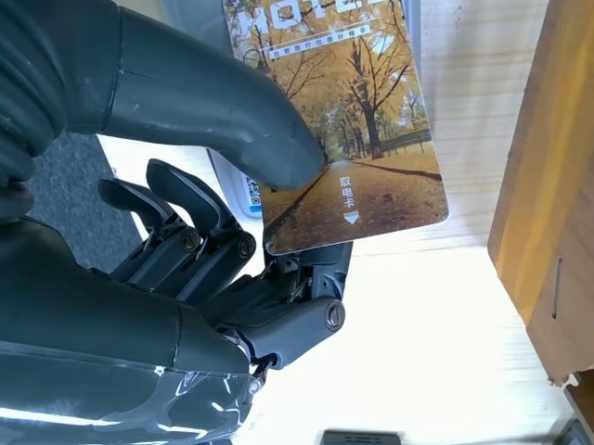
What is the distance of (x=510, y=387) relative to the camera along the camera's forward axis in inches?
12.54

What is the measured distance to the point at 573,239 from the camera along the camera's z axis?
148mm

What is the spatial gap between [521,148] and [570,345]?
0.312ft

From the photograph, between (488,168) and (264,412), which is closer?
(488,168)

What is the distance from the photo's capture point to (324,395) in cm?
32.7

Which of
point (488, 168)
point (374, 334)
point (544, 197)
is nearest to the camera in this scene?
point (544, 197)

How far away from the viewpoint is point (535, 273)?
0.176 metres

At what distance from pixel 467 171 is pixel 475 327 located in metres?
0.128

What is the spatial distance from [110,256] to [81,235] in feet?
0.317

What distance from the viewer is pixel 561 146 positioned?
158 millimetres

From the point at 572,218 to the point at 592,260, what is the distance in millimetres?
20

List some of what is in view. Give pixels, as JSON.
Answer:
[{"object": "card", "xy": [344, 129]}]

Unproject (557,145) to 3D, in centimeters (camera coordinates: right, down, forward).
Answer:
(10.7, -3.2, 16.0)

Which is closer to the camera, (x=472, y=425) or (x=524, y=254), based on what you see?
(x=524, y=254)

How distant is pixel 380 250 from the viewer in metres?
0.248

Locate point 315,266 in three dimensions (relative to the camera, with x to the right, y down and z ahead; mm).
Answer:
(6, 15, 138)

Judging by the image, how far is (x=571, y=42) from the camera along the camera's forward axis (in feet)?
0.499

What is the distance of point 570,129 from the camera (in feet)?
0.497
